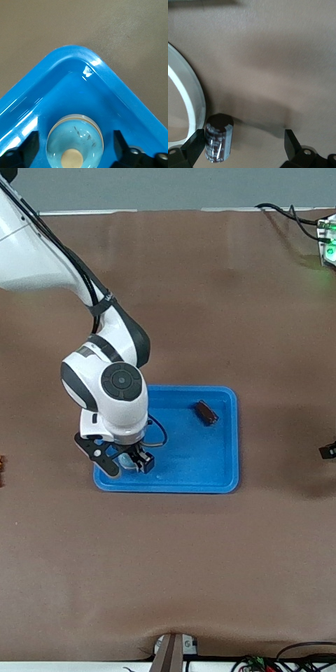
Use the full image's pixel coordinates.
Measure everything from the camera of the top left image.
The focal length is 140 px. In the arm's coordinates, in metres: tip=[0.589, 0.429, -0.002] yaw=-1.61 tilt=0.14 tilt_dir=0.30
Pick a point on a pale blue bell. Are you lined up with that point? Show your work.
Pale blue bell: pixel (75, 140)
Where the gripper would land: (76, 133)
Error right in the picture ≈ 0.003 m
Error up in the picture ≈ 0.007 m (as if seen from straight overhead; perspective puts the point's pixel below the landing spot)
Picture right, in the arm's axes = (cos(yaw), sin(yaw)) = (cos(-1.61), sin(-1.61)) = (-0.039, -0.999)
Picture up, in the arm's axes = (-sin(yaw), cos(yaw)) = (0.999, -0.039)
Move = error right × picture right + error up × picture up = 0.003 × (-0.039, -0.999) + 0.007 × (0.999, -0.039) = (0.007, -0.003) m
Goal = tip + move = (0.589, 0.429) + (0.007, -0.003) = (0.596, 0.426) m
Distance to move = √(0.007² + (-0.003)²) = 0.008 m
Lined up (within 0.02 m)? 0.008 < 0.02, so yes
